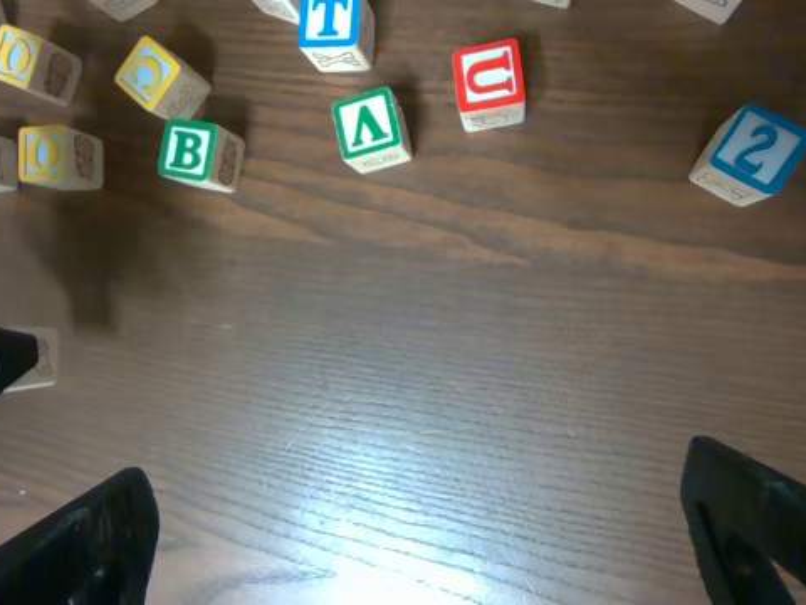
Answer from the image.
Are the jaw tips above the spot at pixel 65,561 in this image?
Yes.

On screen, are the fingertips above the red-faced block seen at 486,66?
No.

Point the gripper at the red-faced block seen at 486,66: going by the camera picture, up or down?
Shift up.

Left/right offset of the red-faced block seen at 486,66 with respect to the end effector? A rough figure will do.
37 millimetres to the right or so.

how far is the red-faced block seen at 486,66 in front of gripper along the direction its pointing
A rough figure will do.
Still 196 millimetres.

